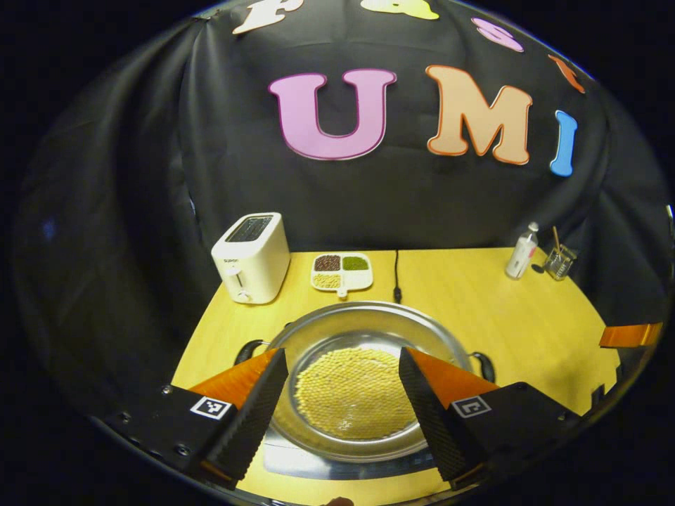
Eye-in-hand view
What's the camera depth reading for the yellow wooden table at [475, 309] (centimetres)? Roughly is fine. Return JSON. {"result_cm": 44}
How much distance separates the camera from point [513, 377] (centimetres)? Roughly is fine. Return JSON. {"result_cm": 26}
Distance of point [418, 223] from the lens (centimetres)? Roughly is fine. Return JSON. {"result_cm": 60}
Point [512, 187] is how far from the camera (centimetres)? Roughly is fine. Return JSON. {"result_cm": 49}
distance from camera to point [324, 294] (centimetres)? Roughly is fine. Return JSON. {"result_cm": 52}
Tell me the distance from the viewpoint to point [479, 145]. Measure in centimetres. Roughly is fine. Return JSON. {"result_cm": 43}
